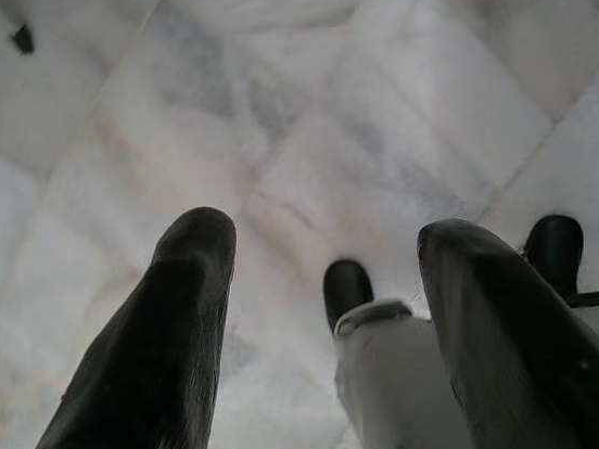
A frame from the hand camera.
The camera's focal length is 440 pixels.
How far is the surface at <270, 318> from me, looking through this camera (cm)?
approximately 64.4 centimeters
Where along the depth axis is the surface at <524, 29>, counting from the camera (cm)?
approximately 59.0 centimeters
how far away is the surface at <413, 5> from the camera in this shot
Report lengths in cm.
approximately 59.8 centimeters
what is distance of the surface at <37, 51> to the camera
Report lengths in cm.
approximately 64.1 centimeters
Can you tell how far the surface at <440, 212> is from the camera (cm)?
approximately 61.9 centimeters
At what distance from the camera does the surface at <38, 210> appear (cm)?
approximately 66.2 centimeters
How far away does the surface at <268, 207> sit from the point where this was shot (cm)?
approximately 63.4 centimeters
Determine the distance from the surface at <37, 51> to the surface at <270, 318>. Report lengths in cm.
approximately 52.0 centimeters
